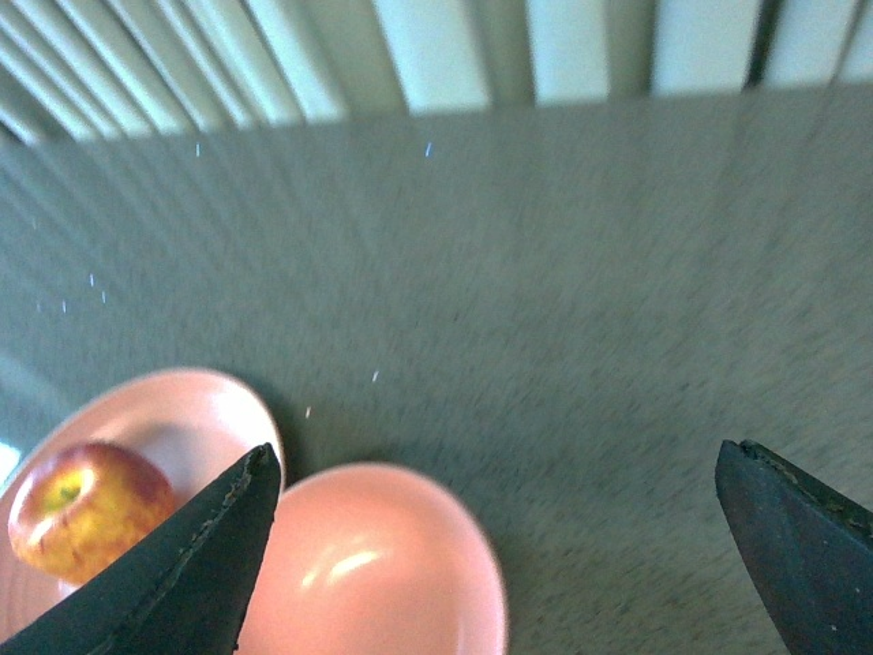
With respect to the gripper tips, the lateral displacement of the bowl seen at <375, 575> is forty-one millimetres left.
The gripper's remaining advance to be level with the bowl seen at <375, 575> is one hundred seven millimetres.
